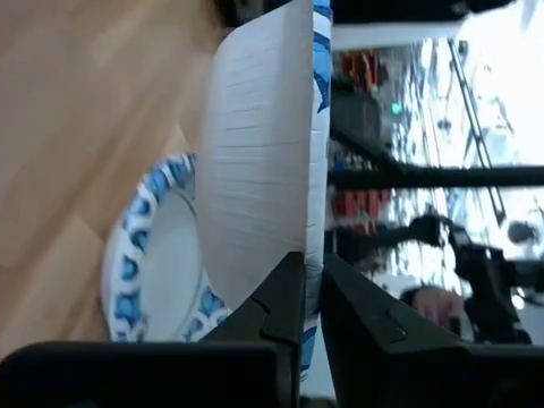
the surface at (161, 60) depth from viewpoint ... 32.1 cm.
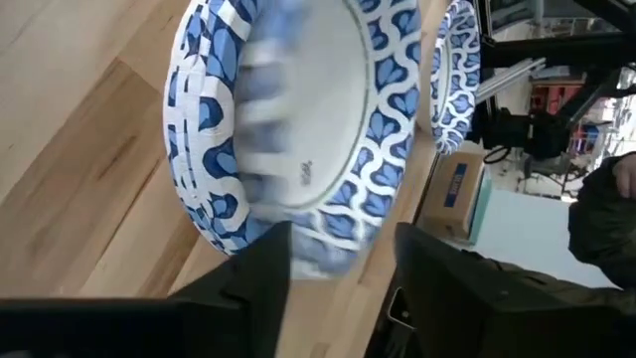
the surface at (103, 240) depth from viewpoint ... 15.0 cm.
